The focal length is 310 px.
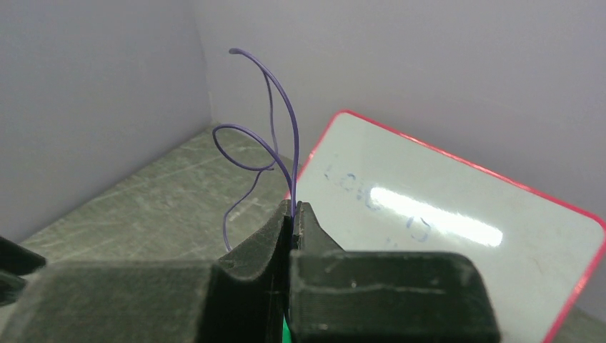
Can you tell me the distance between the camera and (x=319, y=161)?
1.856 ft

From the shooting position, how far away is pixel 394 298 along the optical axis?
0.031 m

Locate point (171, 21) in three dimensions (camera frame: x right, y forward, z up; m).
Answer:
(-0.300, 0.675, 0.325)

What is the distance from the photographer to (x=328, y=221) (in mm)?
527

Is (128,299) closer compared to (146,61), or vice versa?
(128,299)

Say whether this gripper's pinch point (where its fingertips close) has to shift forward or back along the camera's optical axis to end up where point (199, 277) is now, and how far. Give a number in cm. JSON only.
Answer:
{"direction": "back", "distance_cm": 11.7}

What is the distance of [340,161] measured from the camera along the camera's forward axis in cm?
54.6

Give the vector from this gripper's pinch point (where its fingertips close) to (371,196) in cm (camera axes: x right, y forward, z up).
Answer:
(10.7, 35.4, -2.4)

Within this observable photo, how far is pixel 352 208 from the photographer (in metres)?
0.513

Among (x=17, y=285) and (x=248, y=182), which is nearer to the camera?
(x=17, y=285)

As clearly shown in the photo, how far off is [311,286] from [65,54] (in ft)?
2.293

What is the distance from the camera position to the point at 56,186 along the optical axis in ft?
2.029

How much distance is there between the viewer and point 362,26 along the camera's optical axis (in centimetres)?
48.6

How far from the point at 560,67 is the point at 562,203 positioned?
0.165 metres

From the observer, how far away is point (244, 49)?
0.678 meters

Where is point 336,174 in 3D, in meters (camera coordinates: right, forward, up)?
(0.048, 0.543, -0.008)

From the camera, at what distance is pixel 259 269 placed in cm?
6.8

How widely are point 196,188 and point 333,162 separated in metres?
0.333

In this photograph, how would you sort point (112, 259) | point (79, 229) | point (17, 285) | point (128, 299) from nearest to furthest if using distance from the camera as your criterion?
point (128, 299) → point (17, 285) → point (112, 259) → point (79, 229)

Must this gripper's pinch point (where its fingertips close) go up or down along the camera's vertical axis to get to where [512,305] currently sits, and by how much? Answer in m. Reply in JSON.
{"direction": "down", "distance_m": 0.149}

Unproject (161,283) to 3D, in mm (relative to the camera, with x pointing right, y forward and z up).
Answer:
(-15, 32, -12)

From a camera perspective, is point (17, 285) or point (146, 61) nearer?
point (17, 285)

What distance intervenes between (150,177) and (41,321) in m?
0.769

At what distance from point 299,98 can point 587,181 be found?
49.1 cm

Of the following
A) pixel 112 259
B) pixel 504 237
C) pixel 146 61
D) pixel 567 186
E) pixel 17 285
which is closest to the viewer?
pixel 17 285

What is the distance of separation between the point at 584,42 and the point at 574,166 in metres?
0.161

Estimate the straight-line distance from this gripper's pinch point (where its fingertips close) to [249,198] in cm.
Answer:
54.6
